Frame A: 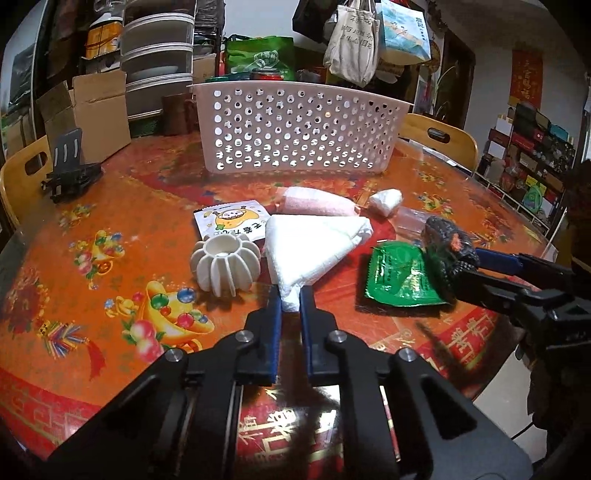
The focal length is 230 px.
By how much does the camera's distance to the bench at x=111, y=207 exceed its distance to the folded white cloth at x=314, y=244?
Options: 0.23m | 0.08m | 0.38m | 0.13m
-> 0.08m
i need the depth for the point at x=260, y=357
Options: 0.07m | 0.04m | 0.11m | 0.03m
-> 0.07m
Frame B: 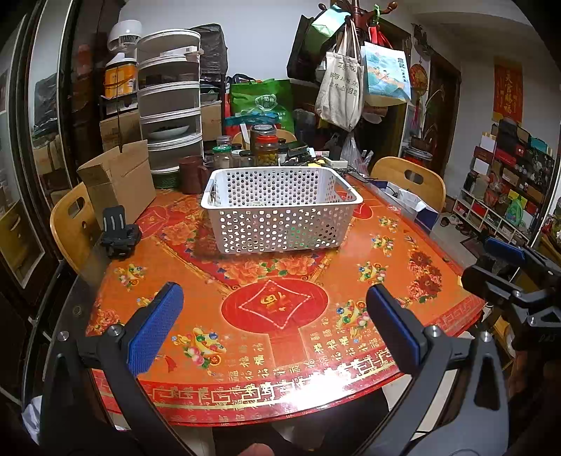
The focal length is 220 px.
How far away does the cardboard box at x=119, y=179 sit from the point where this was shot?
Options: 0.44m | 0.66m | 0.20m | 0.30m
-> 0.44m
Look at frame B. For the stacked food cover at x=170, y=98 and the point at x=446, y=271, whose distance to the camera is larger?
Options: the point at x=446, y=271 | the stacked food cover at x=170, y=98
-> the stacked food cover at x=170, y=98
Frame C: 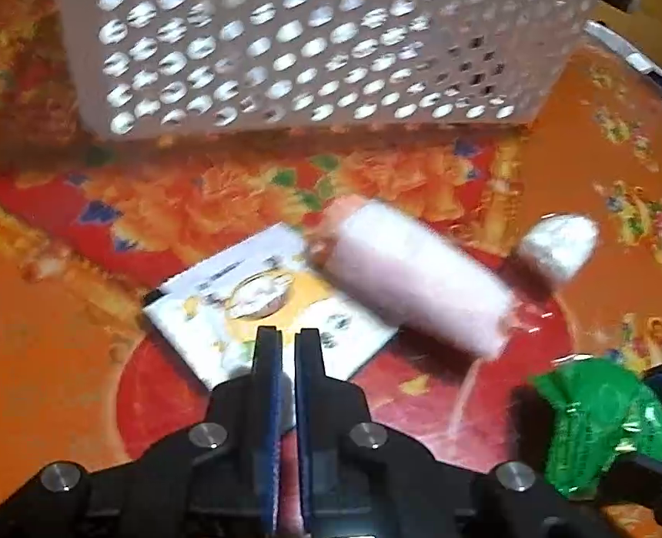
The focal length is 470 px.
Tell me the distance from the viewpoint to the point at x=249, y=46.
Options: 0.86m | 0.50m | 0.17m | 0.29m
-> 0.17m
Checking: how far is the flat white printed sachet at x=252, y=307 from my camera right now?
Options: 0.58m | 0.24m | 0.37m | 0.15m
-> 0.15m
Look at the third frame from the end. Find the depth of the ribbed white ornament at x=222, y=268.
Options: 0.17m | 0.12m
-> 0.12m
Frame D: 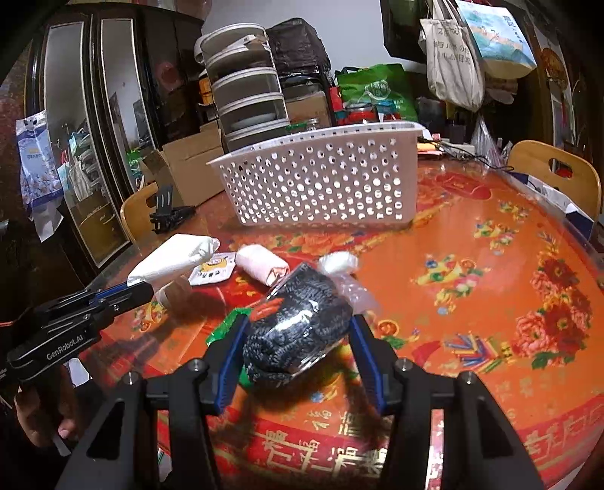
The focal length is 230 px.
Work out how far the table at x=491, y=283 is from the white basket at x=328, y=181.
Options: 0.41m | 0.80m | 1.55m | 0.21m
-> 0.21m
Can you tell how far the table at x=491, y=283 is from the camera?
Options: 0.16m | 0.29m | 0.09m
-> 0.16m
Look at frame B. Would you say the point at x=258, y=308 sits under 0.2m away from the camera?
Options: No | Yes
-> No
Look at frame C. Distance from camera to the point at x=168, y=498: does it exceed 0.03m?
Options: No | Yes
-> Yes
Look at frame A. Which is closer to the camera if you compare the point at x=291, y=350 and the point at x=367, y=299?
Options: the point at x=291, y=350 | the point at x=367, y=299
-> the point at x=291, y=350
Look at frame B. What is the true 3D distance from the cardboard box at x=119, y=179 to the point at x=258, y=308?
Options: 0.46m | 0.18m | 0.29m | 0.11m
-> 0.46m
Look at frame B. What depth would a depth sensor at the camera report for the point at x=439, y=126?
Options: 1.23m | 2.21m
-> 2.21m
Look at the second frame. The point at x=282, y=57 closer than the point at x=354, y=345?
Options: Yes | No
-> No
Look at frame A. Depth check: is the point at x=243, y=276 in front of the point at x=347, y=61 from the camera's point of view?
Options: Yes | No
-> Yes
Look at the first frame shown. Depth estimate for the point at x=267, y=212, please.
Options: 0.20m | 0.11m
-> 0.20m
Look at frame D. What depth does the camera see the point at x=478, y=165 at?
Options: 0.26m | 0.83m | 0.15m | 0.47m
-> 0.47m
